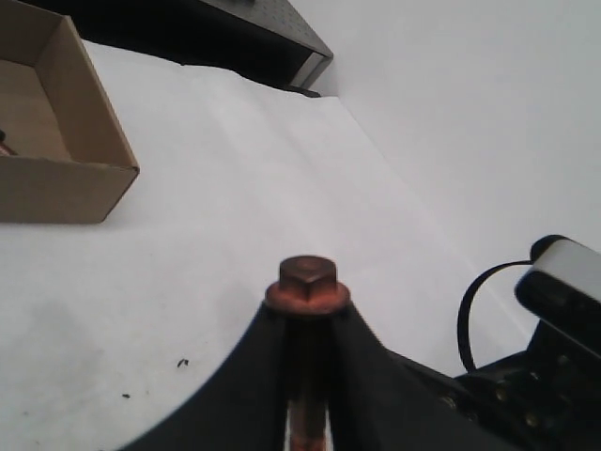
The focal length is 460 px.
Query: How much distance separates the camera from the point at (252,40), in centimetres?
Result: I'd estimate 65.2 centimetres.
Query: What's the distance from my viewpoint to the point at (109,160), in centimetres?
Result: It's roughly 28.1 centimetres from the lens.
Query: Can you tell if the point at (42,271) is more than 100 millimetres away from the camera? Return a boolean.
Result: true
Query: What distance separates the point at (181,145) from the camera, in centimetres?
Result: Its depth is about 41.0 centimetres.
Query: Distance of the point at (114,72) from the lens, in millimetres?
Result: It's 415 millimetres away.
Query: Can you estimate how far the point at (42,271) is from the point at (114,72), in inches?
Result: Around 9.1 inches, point to point.
